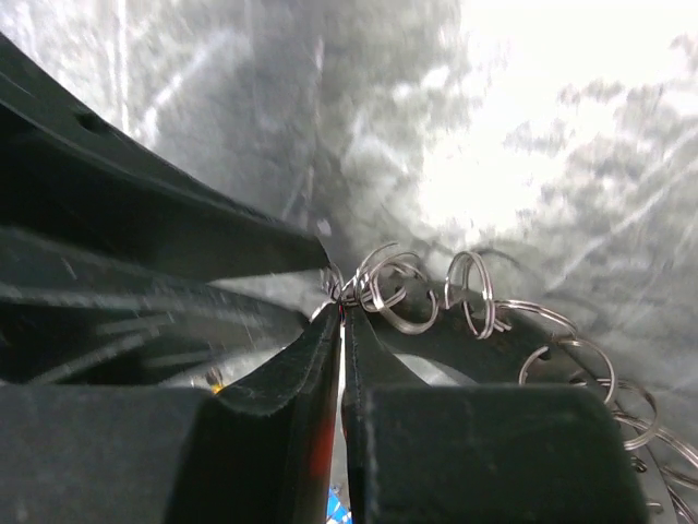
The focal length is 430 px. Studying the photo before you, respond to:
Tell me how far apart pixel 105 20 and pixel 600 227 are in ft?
0.785

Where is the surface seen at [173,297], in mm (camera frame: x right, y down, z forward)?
(-49, 10, 114)

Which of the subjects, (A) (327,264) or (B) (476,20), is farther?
(A) (327,264)

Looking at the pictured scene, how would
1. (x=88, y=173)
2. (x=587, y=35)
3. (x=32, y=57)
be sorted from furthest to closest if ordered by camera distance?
(x=32, y=57) > (x=88, y=173) > (x=587, y=35)

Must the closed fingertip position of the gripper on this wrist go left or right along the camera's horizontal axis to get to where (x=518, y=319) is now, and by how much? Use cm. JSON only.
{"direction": "right", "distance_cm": 5.0}

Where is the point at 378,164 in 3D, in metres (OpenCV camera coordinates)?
(0.007, -0.029, 0.130)

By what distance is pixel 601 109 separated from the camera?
8.8 centimetres

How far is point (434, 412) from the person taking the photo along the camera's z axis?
0.033 m

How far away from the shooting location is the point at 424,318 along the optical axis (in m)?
0.141

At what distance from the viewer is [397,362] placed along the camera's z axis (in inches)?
3.67

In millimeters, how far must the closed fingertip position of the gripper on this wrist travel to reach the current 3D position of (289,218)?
44

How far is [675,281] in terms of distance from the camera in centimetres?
8.9

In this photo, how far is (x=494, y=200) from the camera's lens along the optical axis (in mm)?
110

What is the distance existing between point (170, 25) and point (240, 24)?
4.7 cm

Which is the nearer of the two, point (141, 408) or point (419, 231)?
point (141, 408)

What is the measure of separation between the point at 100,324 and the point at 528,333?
0.119 meters

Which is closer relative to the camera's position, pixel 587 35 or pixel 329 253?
pixel 587 35

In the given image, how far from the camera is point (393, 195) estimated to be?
0.130m

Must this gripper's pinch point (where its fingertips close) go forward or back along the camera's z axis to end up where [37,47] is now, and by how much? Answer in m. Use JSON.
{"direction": "forward", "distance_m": 0.129}

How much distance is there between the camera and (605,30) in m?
0.083

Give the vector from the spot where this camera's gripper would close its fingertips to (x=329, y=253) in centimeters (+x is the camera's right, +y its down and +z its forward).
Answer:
(-0.5, -2.1, 0.9)

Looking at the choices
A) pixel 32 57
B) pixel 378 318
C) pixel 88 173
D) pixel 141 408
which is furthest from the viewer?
pixel 32 57

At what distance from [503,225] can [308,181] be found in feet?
0.236

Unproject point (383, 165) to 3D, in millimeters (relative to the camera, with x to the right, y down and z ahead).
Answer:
(8, -28, 129)

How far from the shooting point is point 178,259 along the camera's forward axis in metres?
0.144

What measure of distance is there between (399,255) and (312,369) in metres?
0.057

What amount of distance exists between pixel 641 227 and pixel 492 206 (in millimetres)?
33
